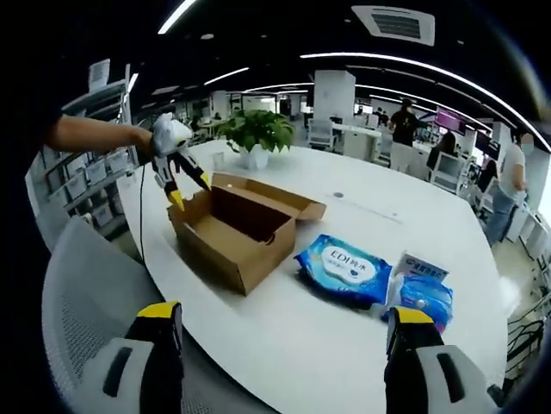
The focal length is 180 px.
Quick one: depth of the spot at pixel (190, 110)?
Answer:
4765 millimeters
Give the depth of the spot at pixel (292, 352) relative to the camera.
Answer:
221 millimeters
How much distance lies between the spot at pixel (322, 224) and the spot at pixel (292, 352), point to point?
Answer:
334 millimeters
